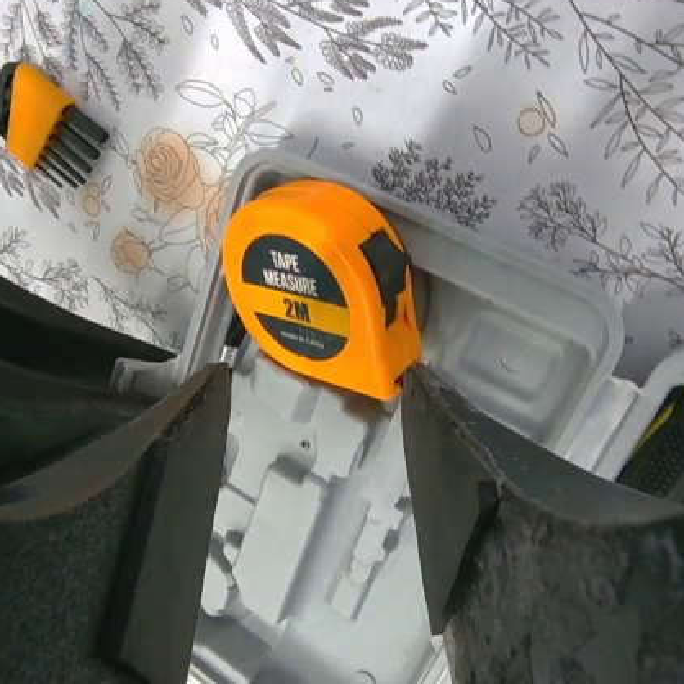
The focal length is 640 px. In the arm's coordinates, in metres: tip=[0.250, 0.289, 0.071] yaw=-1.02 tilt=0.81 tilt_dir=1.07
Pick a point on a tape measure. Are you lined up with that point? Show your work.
Tape measure: pixel (316, 265)
Where the gripper would land if it went straight down: (362, 349)
Error right in the image ≈ -0.012 m
Error up in the image ≈ 0.023 m
Image right, in the arm's axes = (cos(yaw), sin(yaw)) = (cos(-1.02), sin(-1.02)) = (0.523, -0.852)
Image up, in the arm's axes = (-sin(yaw), cos(yaw)) = (0.852, 0.523)
Move = error right * image right + error up * image up = -0.012 * (0.523, -0.852) + 0.023 * (0.852, 0.523) = (0.013, 0.022) m
Goal = tip + move = (0.250, 0.289) + (0.013, 0.022) = (0.263, 0.311) m
Length of the move = sqrt(0.013^2 + 0.022^2) = 0.026 m
Lined up (within 0.02 m)? 0.026 >= 0.02, so no
